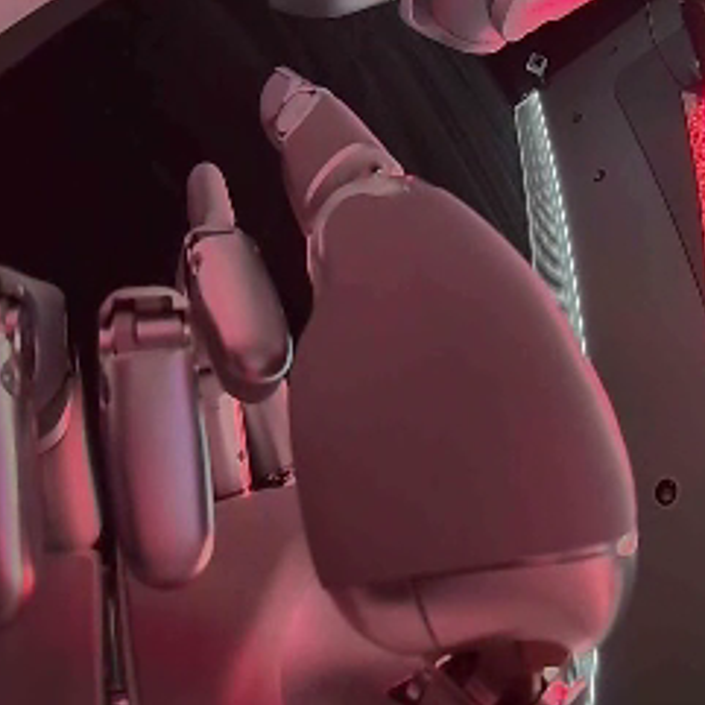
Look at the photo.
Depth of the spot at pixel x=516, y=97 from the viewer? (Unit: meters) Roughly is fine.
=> about 2.5m
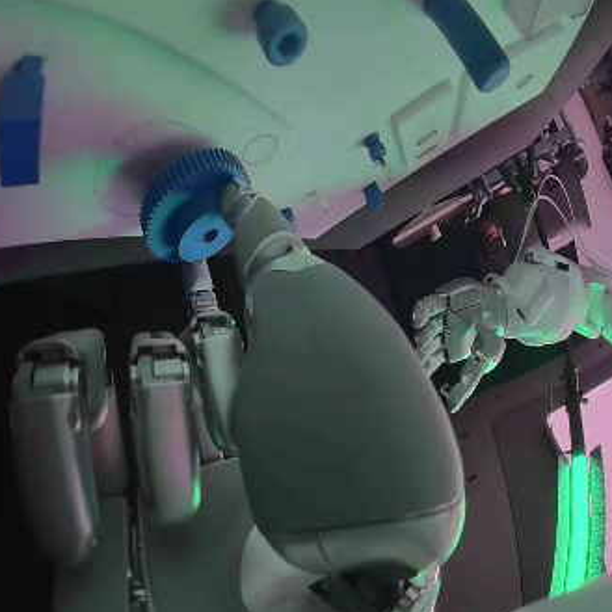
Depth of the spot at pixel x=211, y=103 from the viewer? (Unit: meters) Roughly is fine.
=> about 0.1m
